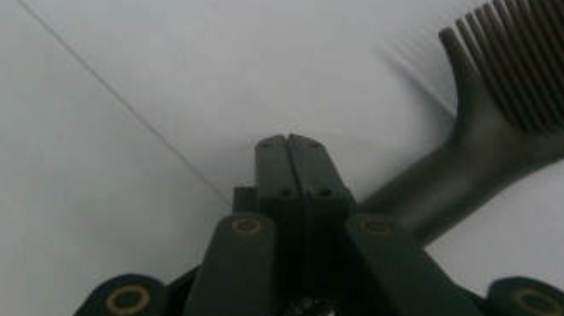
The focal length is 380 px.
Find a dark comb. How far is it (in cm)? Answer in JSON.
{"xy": [535, 69], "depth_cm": 8.7}
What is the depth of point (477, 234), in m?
0.10
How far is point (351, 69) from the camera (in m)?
0.11
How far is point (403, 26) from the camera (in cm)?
11.1
